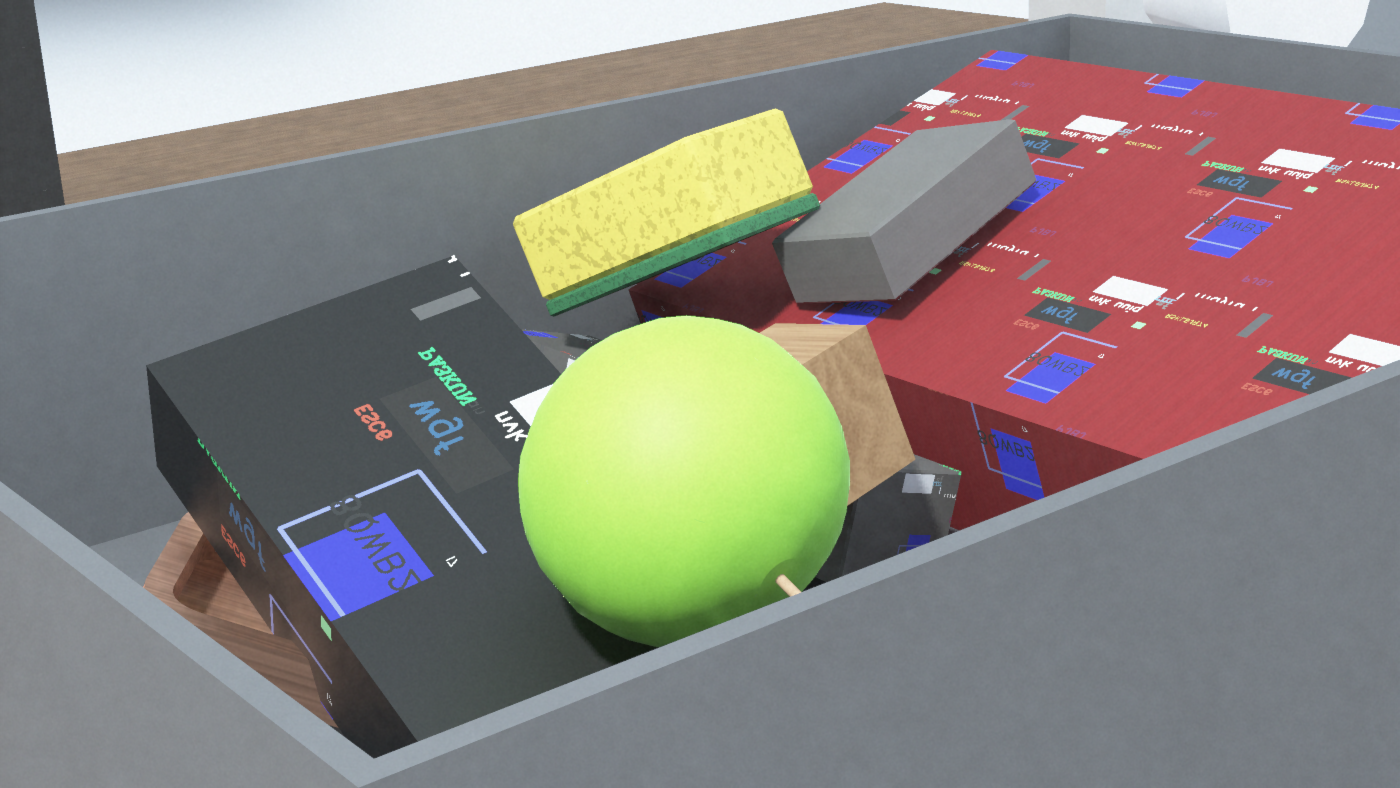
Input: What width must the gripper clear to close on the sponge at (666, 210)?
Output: 0.038 metres.
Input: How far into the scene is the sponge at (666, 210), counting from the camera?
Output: 0.671 metres.
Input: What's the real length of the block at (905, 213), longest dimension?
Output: 0.100 metres.
